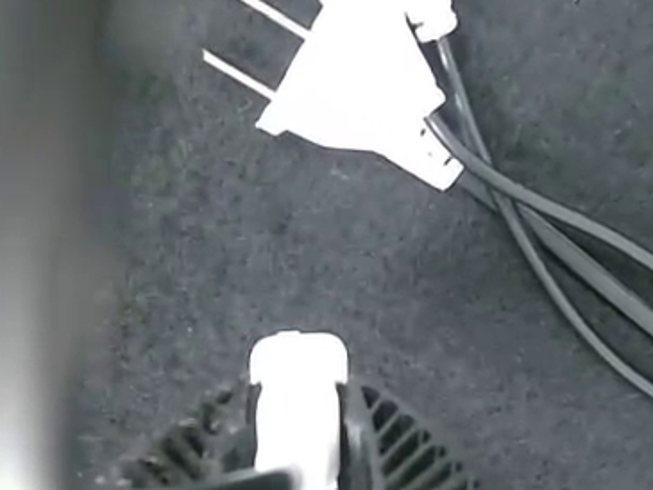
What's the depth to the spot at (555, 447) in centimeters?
17.6 cm.

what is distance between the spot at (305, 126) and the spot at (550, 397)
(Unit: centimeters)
7.8 cm.

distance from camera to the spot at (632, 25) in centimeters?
15.7 cm.

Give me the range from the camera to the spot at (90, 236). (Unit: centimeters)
16.6 cm.

